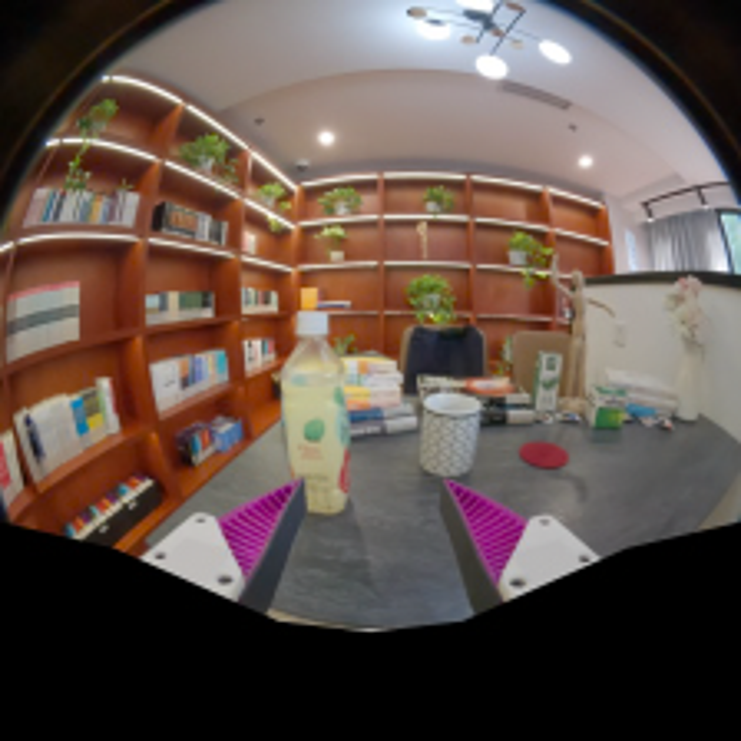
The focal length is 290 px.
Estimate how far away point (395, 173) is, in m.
2.199
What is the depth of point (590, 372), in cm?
115.6
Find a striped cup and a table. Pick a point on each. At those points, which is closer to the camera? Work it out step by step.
Striped cup: at (451, 431), depth ≈ 34.9 cm
Table: at (365, 547), depth ≈ 23.9 cm
Compare the depths: 23.9 < 34.9
Closer to the camera: table
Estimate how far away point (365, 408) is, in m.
0.509
